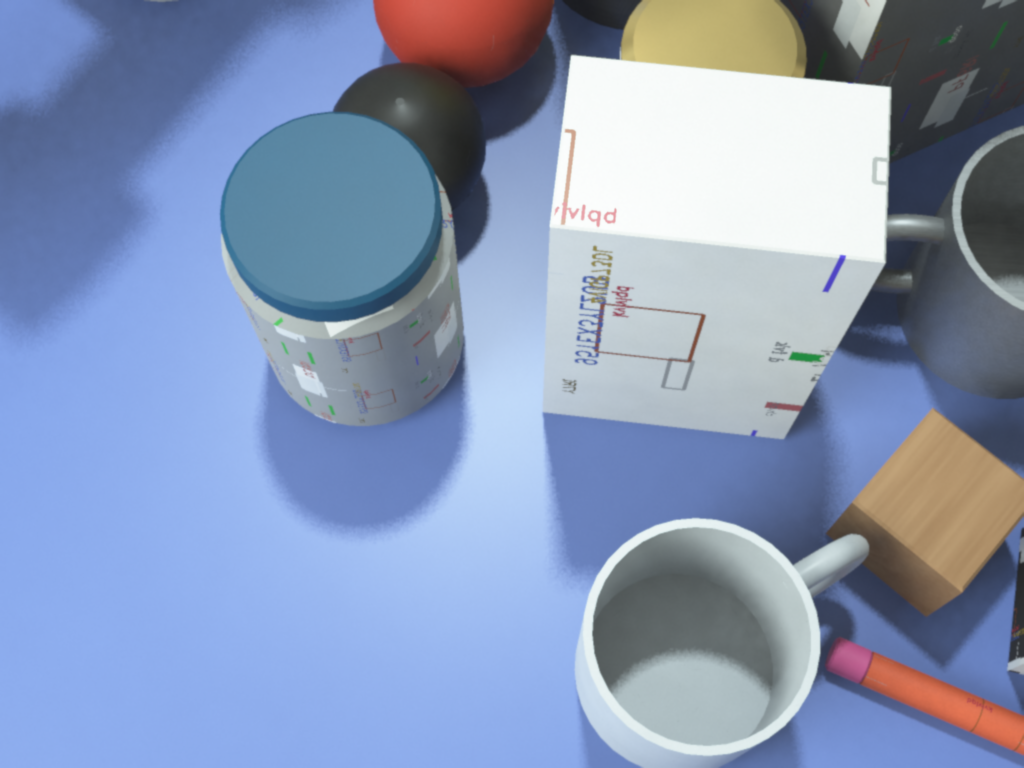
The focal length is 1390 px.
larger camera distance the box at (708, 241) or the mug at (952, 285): The mug
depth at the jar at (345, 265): 0.464 meters
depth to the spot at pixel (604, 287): 0.449 meters
